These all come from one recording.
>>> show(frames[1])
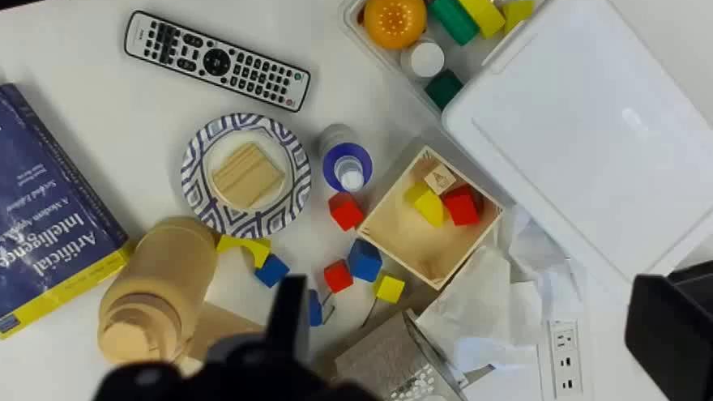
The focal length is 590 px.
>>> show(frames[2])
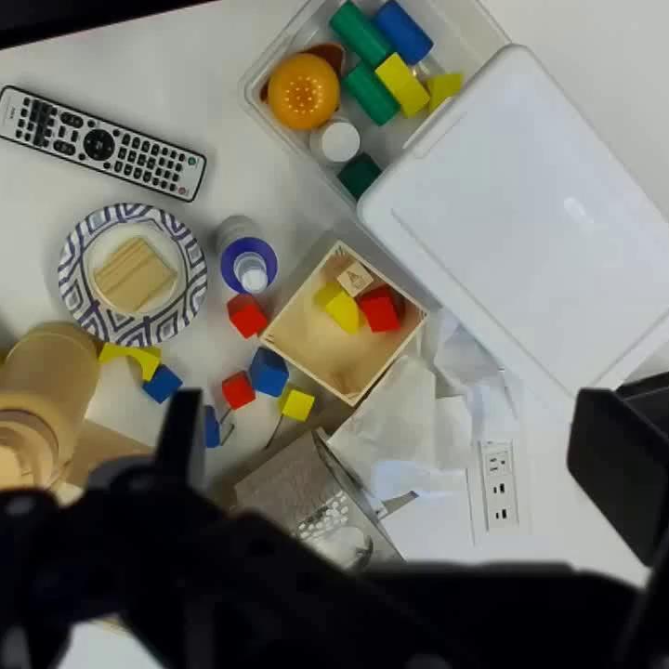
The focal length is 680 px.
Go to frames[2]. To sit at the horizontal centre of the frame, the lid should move left.
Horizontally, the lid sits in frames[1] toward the right.
